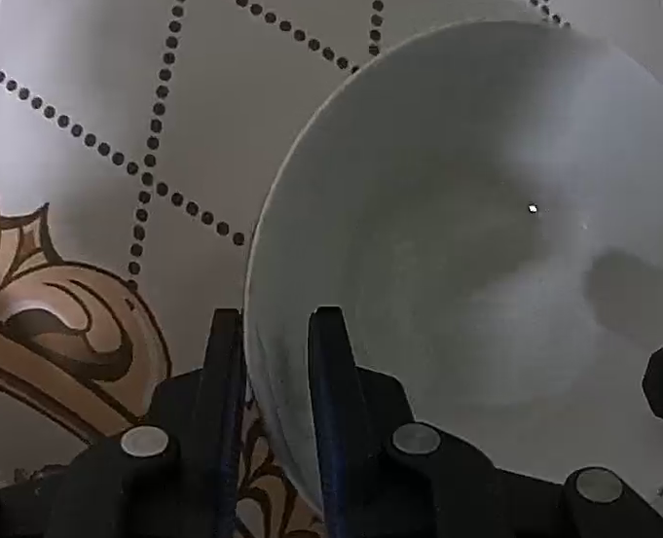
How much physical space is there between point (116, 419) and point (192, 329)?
0.109 ft

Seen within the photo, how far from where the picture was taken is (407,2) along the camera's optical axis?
0.16 metres

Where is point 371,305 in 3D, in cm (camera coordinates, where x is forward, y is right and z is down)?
(14.7, 1.0, 0.9)

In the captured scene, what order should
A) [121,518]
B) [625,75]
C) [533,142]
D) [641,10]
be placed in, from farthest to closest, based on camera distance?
[641,10] → [533,142] → [625,75] → [121,518]

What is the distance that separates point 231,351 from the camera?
10.2cm

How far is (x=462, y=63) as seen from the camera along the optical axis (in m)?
0.12

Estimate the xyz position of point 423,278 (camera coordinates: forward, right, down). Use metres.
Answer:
(0.150, 0.023, 0.003)

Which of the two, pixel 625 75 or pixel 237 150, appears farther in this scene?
pixel 237 150

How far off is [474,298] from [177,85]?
0.10m

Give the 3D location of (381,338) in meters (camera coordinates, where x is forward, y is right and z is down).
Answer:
(0.149, 0.012, 0.017)

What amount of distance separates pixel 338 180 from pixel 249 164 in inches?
1.56

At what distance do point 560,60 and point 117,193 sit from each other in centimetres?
11.5

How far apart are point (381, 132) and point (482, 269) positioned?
4.9 centimetres

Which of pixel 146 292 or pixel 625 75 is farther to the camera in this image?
pixel 146 292

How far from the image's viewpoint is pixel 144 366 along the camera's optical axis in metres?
0.15

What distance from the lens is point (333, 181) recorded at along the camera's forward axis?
12.4cm

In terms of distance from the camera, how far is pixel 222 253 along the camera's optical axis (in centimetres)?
15.6

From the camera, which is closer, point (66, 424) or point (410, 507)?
point (410, 507)

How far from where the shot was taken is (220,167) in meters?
0.15

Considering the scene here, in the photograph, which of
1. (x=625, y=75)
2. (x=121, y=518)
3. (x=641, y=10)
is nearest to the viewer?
(x=121, y=518)

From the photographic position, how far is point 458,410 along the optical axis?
0.15 m

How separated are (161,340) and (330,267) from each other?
0.05m

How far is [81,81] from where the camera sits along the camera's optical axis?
0.484ft
